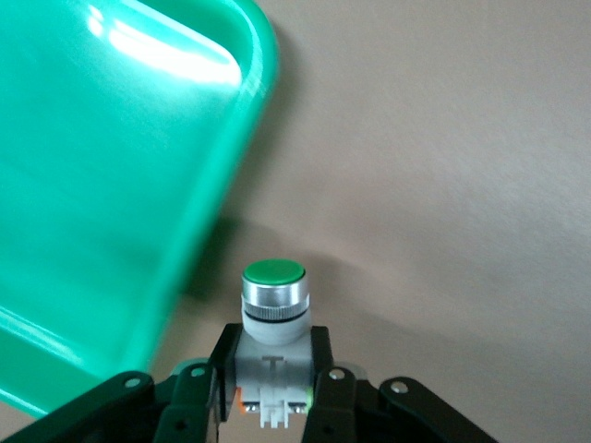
Find the depth of the green cap located at x=273, y=271.
A) 28.6 centimetres
B) 14.1 centimetres
C) 3.5 centimetres
D) 7.0 centimetres
Answer:
B)
How much further away from here is the green tray located at x=111, y=185 than the surface at x=426, y=28?
A) 0.8 centimetres
B) 1.7 centimetres
C) 3.3 centimetres
Answer:
C)
Can you tell how far the surface at x=115, y=269 is from the camera?
A) 20.1 centimetres
B) 66.7 centimetres
C) 11.0 centimetres
D) 36.6 centimetres
Answer:
A)
